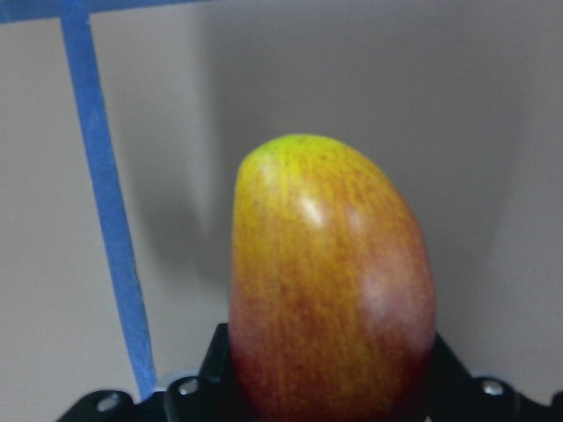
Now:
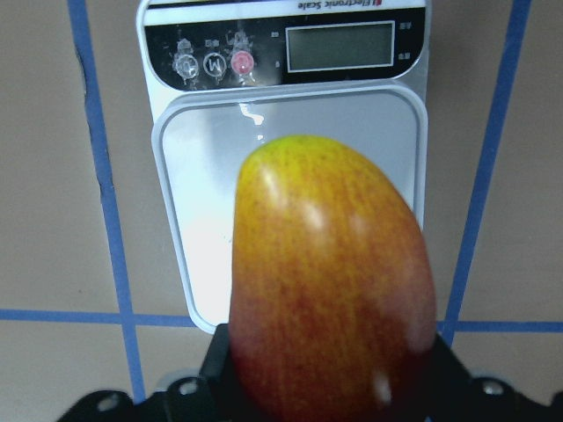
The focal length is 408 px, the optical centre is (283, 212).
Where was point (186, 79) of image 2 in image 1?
out of view
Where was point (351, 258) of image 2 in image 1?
moved
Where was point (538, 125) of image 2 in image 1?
out of view
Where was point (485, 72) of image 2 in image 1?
out of view
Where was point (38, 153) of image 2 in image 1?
out of view
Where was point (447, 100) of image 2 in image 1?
out of view
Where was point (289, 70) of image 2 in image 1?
out of view
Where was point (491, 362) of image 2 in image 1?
out of view
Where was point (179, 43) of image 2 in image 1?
out of view
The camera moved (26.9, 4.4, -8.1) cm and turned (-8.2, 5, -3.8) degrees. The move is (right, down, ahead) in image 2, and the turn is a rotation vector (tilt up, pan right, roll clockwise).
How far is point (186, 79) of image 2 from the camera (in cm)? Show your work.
Match in image 1: out of view, so can't triangulate
Depth by eye ≈ 21.2 cm
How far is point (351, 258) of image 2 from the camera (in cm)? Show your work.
Match in image 1: it moved, so can't triangulate
Depth by eye ≈ 10.7 cm
